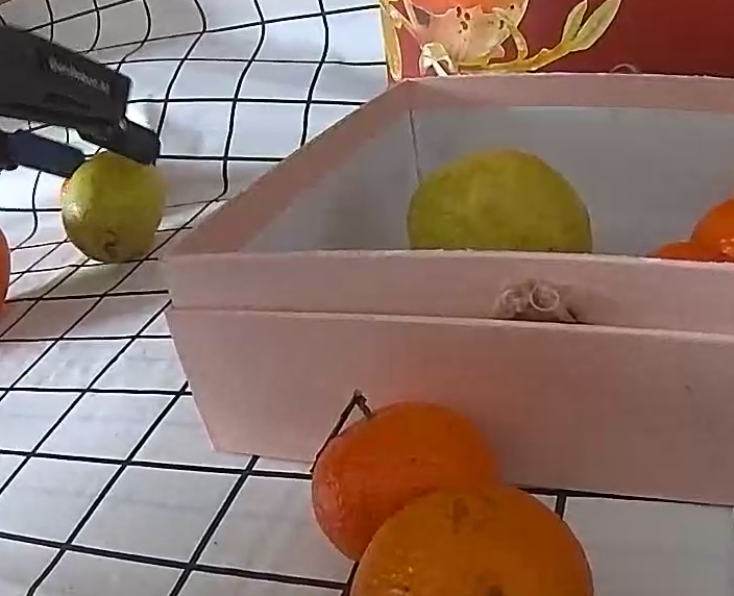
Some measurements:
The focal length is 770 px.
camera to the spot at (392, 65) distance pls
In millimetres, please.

About 438 mm.

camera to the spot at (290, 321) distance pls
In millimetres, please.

About 201 mm.

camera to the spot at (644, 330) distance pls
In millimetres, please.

About 165 mm.

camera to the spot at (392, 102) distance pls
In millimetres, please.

About 349 mm.

